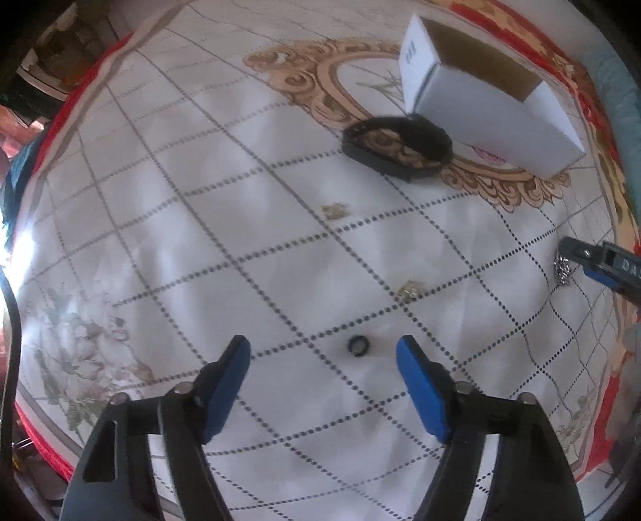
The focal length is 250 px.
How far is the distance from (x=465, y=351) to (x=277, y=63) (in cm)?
29.2

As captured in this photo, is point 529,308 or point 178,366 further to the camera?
point 529,308

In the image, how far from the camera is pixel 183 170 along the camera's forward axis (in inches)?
5.77

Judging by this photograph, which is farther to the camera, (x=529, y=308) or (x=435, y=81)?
(x=529, y=308)

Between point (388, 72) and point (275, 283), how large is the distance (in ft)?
0.759

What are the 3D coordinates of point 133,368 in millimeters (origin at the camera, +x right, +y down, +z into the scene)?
(-128, 65, 120)

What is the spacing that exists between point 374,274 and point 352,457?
12.2 cm

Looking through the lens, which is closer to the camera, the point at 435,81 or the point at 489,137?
the point at 435,81

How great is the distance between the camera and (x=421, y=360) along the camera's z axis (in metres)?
0.089

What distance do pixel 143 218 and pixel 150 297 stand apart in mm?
57

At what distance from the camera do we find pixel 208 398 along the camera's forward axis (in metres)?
0.066

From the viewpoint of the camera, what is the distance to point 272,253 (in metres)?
0.144

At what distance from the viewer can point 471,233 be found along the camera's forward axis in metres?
0.155

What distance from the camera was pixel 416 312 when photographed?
0.147 metres

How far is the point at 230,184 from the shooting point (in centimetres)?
14.8

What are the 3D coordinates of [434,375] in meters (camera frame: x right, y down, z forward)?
(0.042, 0.039, 0.080)

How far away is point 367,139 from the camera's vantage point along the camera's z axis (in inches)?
6.38

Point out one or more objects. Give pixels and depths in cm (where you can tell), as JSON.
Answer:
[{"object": "black watch", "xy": [398, 147], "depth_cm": 16.3}, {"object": "chain", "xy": [562, 271]}, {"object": "open white box", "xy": [493, 116], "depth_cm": 12.8}, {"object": "small dark ring", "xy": [357, 346]}]
